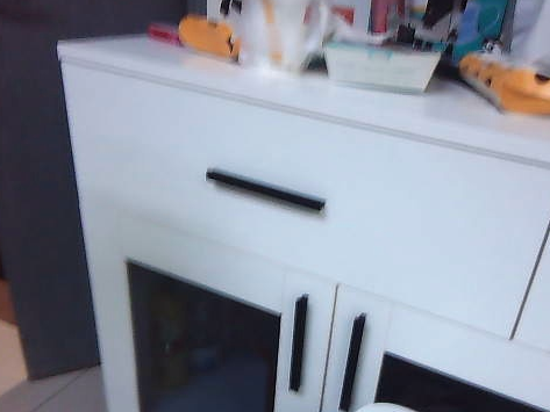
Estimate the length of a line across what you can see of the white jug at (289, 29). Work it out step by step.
Real size: about 11.0 cm
Edges: (234, 29), (328, 29)
Apparent size = 328 - 234 = 94 px
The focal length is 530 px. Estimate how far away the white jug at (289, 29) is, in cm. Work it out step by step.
Distance from the camera = focal length * real size / apparent size = 530 * 11.0 / 94 = 62.0 cm
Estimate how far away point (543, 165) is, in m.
0.471
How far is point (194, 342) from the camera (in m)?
0.985
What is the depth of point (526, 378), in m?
0.563
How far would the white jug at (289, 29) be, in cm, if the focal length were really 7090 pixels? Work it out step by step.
Distance from the camera = focal length * real size / apparent size = 7090 * 11.0 / 94 = 829.7 cm
